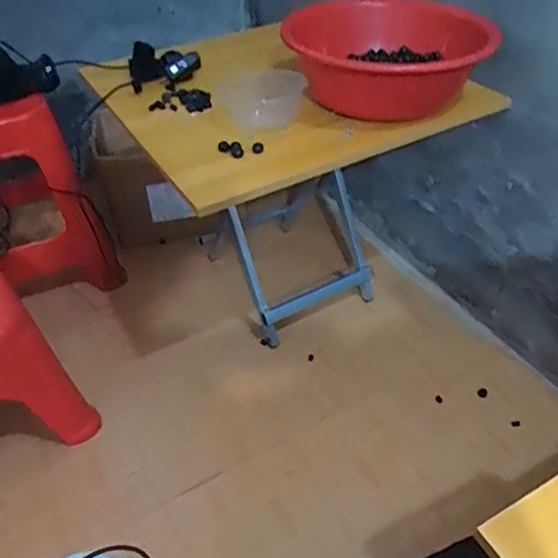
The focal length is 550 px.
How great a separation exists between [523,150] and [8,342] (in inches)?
37.22

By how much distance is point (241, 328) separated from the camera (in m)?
1.247

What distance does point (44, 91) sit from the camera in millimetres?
1259

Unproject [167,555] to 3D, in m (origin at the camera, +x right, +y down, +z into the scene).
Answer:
(-0.178, 0.441, 0.879)

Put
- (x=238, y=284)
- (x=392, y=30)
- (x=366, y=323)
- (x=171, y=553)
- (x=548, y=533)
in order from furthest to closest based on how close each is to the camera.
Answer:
(x=238, y=284), (x=366, y=323), (x=392, y=30), (x=171, y=553), (x=548, y=533)

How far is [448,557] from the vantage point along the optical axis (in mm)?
447

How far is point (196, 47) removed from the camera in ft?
3.624

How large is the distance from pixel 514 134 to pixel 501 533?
792mm

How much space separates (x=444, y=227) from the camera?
4.179 ft

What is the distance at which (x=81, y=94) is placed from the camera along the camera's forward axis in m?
1.403

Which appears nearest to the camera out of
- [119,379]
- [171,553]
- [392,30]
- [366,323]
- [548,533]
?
[548,533]

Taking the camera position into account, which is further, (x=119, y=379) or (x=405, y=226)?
(x=405, y=226)

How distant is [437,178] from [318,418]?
598 millimetres

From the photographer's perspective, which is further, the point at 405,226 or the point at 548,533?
the point at 405,226

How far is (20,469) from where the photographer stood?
3.202 ft

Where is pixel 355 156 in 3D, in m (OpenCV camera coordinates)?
(0.117, -0.187, 0.843)

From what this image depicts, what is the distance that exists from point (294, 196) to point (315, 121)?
574 mm

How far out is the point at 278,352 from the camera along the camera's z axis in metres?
1.205

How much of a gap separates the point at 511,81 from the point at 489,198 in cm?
22.8

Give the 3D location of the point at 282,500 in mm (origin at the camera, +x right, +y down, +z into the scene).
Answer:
(6, 376, 936)

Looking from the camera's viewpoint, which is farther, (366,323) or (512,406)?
(366,323)

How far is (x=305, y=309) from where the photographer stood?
127.3 centimetres

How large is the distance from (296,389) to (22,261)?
67.4cm
